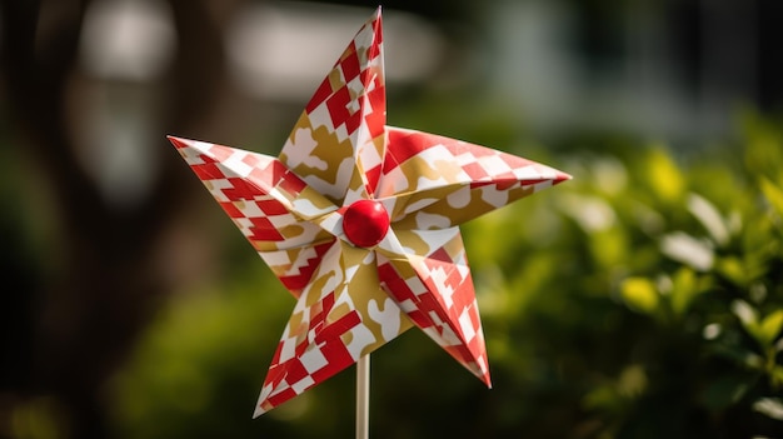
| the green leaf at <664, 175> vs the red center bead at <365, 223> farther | green leaf |
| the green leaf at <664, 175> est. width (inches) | 0.8 |
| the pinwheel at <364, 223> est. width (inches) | 6.1 |
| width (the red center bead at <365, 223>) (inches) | 0.8 |
